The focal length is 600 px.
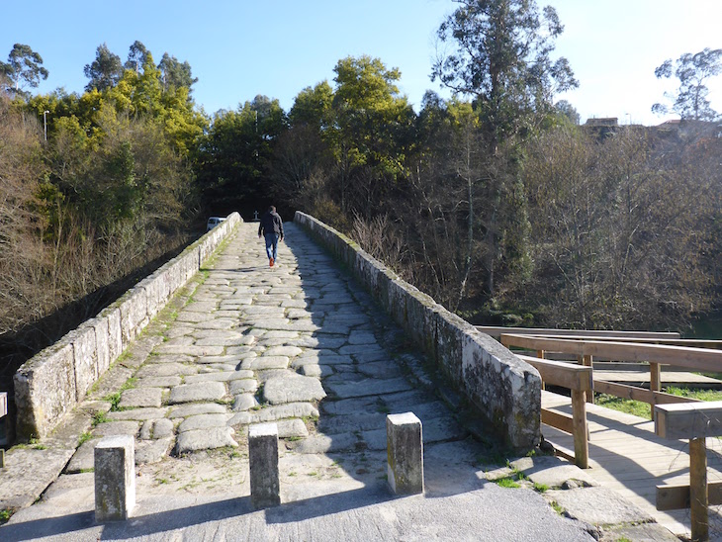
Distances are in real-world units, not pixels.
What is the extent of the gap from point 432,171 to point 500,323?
10.4 meters

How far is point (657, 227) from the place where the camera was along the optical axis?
2425 centimetres

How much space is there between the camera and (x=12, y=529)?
3.22 metres

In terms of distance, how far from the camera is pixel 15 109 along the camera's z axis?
128ft

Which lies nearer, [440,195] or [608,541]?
[608,541]

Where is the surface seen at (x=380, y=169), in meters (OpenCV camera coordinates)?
(1.22, -6.42, 38.09)

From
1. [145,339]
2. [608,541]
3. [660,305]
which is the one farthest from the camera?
[660,305]

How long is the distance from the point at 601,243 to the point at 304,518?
22330mm

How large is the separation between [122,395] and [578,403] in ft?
13.1

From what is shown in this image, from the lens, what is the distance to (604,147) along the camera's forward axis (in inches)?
958

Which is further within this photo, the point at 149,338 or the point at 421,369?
the point at 149,338

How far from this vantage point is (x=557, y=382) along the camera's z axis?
4719 millimetres

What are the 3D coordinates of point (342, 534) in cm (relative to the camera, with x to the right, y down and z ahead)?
(-9, 135, 309)

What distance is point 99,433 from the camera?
15.4 ft

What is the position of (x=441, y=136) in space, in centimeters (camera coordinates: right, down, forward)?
(458, -761, 3416)

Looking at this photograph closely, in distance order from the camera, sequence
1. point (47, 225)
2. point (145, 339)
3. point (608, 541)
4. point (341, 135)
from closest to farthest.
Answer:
1. point (608, 541)
2. point (145, 339)
3. point (47, 225)
4. point (341, 135)

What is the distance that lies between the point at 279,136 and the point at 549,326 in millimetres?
26273

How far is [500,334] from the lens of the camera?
27.9 ft

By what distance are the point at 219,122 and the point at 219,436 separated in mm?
44149

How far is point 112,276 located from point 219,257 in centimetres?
1217

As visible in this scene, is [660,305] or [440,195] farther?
[440,195]

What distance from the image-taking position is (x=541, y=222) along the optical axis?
26828 millimetres

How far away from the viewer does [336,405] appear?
5383 millimetres
